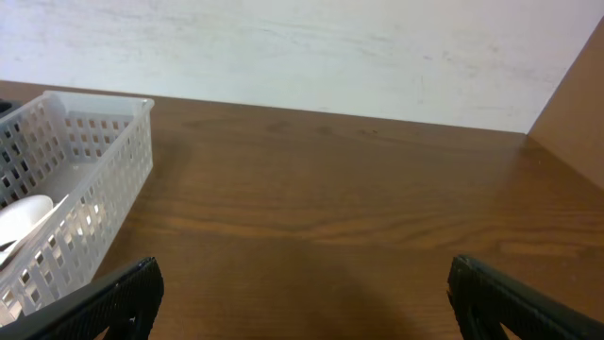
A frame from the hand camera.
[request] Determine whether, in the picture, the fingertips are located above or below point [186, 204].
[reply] below
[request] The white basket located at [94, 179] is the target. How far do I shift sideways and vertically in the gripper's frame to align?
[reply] 16.4cm left; 3.8cm down
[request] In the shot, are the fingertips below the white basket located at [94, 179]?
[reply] yes
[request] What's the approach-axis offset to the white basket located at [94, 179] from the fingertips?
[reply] about 14.4cm
